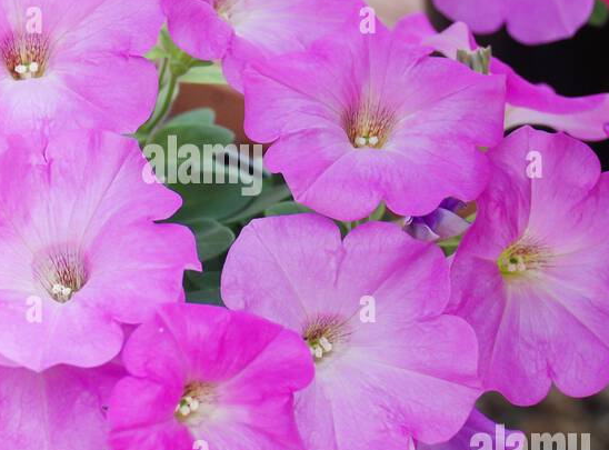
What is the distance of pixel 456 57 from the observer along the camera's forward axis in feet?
1.77

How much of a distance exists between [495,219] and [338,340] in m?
0.06

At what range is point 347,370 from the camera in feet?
1.54

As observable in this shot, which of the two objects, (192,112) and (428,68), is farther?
(192,112)

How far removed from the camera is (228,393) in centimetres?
43

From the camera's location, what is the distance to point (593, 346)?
19.6 inches

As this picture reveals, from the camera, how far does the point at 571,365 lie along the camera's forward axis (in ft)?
1.63

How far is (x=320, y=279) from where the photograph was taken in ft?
1.53

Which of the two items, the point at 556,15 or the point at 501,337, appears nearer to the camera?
the point at 501,337

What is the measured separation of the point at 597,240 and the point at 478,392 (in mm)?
71

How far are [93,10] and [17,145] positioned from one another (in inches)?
2.4

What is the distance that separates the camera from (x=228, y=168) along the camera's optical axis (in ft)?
1.87

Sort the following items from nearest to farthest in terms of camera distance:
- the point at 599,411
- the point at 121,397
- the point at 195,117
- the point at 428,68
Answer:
the point at 121,397 → the point at 428,68 → the point at 195,117 → the point at 599,411

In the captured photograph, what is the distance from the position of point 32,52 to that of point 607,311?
203mm

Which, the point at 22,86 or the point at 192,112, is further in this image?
the point at 192,112

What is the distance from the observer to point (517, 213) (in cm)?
49

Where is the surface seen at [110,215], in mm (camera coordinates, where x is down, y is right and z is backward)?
(-3, -57, -447)

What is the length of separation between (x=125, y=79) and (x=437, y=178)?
0.33 feet

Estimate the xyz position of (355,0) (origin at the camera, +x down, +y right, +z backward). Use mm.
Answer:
(-77, 17, -529)

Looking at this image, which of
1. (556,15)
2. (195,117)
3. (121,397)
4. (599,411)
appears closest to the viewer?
(121,397)

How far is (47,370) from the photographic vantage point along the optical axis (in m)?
0.44

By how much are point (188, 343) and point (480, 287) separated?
0.12 meters

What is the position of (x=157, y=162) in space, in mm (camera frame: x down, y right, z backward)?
(-22, -52, -538)
